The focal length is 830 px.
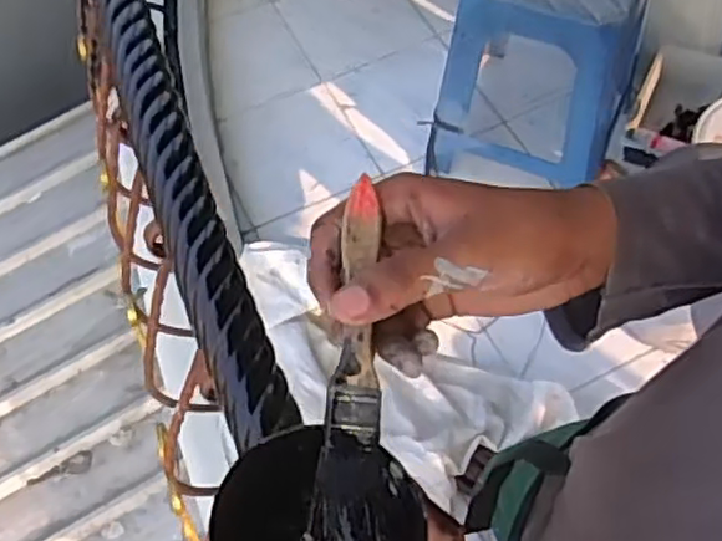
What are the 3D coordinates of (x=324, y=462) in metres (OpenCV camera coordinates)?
(-0.015, 0.077, 0.328)

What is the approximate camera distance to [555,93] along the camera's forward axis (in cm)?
202.8

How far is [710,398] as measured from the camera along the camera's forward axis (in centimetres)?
35.5

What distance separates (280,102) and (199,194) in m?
1.300

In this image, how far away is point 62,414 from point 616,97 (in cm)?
185.8

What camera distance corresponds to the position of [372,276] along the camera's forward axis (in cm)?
34.1

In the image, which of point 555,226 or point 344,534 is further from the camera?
point 555,226

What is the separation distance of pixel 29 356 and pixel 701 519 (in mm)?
2618

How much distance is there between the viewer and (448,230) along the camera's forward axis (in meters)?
0.364

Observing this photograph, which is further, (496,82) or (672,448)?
(496,82)

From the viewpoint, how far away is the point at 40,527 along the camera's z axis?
95.07 inches

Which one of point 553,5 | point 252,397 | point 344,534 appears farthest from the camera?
point 553,5

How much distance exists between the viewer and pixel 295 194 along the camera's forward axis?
176.8 cm

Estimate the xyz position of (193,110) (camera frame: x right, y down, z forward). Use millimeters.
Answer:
(-359, -343, 1783)

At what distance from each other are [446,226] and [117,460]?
2.305 meters

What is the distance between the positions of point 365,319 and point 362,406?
36 mm

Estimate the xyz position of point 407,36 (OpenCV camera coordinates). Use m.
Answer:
(0.110, -0.551, 1.971)

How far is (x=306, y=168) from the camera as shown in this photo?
1790 mm

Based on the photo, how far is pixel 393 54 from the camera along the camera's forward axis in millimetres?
1961

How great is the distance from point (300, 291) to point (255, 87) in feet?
2.131

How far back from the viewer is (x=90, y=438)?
2.517 m

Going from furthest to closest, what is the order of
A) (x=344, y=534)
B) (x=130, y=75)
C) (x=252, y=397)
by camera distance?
(x=130, y=75), (x=252, y=397), (x=344, y=534)
